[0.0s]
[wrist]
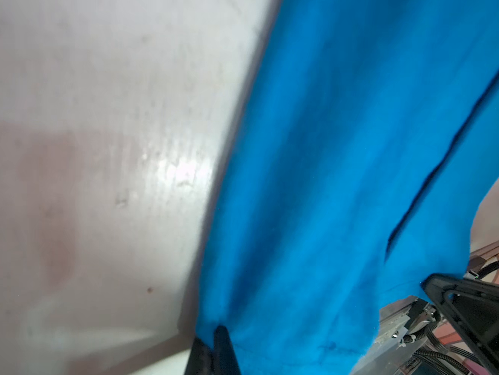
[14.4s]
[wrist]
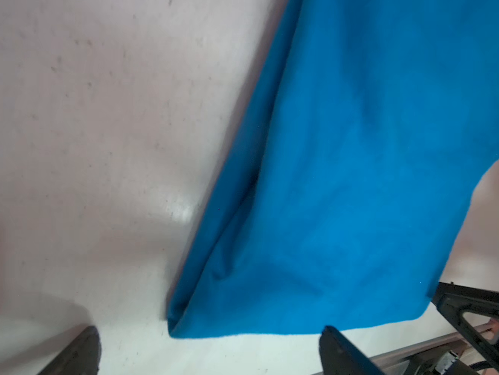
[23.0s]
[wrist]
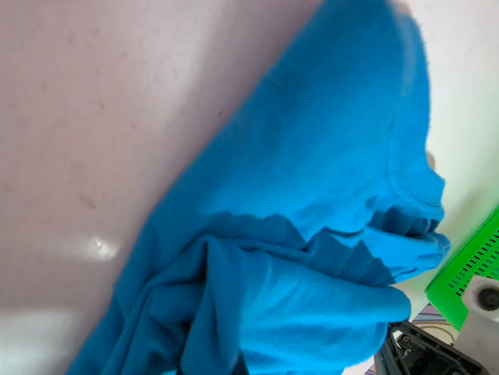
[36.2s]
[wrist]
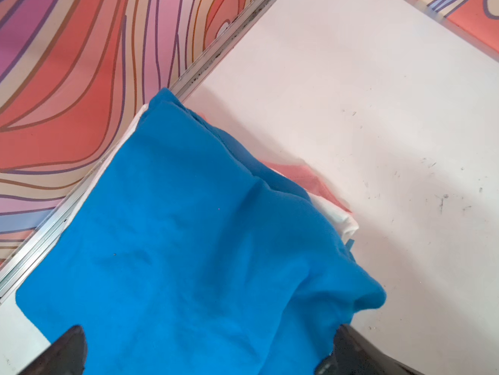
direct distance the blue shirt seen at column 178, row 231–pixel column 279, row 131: 179 mm
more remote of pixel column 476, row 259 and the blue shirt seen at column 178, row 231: Pixel column 476, row 259
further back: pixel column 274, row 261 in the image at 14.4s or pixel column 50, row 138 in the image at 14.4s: Pixel column 274, row 261 in the image at 14.4s
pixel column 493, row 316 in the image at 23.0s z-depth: 243 mm
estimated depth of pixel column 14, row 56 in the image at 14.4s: 57 mm
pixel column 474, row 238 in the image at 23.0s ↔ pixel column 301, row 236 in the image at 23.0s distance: 451 mm
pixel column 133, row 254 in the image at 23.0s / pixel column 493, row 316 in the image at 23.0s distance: 304 mm
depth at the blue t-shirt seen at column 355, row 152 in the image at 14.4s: 126 mm
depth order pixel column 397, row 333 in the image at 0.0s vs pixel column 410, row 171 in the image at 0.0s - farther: Pixel column 397, row 333 in the image at 0.0s
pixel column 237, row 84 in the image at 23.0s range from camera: 63 mm
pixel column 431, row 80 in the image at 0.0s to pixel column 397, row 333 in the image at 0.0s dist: 319 mm
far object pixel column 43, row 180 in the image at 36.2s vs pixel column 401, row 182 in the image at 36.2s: Pixel column 401, row 182 in the image at 36.2s
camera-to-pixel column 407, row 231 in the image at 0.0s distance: 142 mm
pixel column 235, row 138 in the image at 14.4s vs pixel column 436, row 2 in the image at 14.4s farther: Pixel column 436, row 2 in the image at 14.4s
